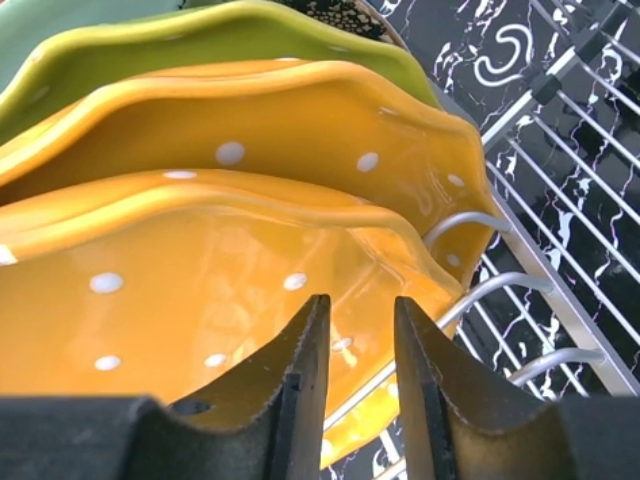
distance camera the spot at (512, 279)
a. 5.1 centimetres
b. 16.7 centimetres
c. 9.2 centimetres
b
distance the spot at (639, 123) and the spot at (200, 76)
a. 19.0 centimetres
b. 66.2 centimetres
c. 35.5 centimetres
c
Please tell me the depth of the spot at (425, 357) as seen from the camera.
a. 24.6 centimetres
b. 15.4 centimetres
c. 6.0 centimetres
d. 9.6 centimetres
d
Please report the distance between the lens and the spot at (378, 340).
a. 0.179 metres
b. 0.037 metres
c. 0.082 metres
a
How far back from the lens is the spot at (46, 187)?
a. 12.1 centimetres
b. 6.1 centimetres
a
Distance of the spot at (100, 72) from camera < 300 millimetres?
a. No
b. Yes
b
